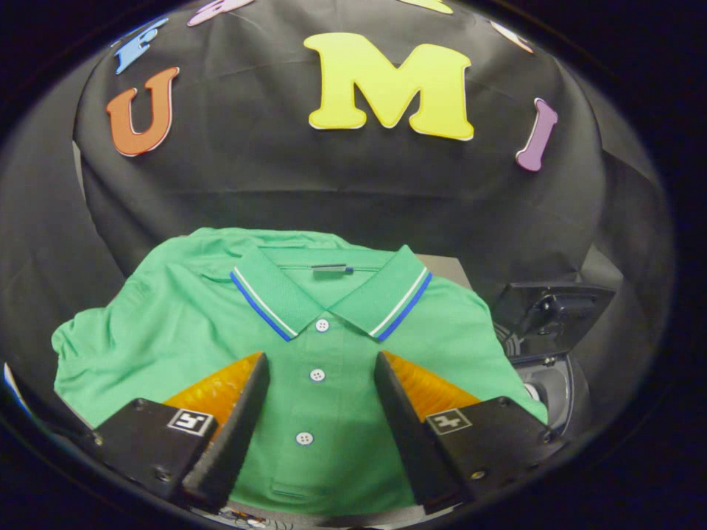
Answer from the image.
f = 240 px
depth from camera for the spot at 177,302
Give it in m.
The camera is 0.176 meters from the spot at 177,302.
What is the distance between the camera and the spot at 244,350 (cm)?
Roughly 15.4 centimeters from the viewpoint.
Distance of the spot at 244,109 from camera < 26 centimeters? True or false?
false
